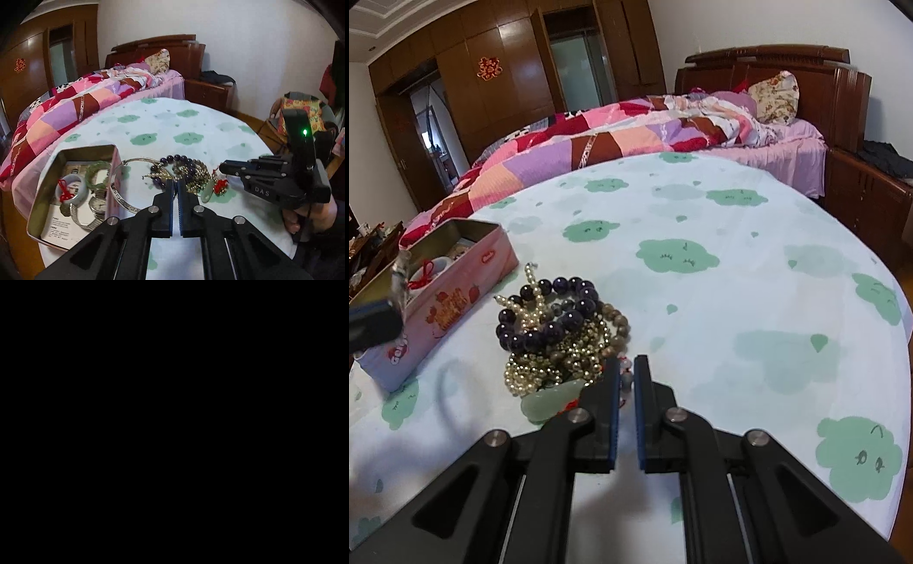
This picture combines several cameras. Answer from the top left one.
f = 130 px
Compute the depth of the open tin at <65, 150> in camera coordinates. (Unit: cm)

21.7 cm.

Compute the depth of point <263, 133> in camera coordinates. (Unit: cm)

91.8 cm.

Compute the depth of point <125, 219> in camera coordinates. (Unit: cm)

7.0 cm.

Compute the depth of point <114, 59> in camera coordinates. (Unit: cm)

195.0 cm.

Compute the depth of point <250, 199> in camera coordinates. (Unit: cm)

18.6 cm.

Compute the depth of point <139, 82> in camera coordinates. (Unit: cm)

108.8 cm.

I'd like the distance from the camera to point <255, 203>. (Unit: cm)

17.9 cm.

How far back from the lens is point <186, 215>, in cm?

7.7 cm.

